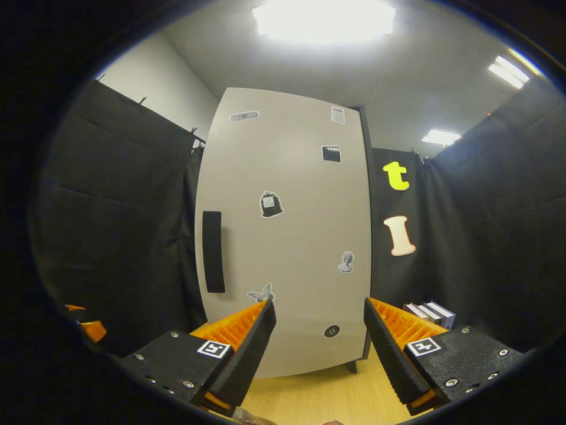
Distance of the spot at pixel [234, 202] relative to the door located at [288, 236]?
123 millimetres

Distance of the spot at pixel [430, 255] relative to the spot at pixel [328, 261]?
913 millimetres

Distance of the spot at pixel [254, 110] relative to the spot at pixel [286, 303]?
463 millimetres

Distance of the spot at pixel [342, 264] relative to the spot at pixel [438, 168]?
1215 millimetres

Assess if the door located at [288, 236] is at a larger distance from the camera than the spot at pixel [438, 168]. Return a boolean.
false

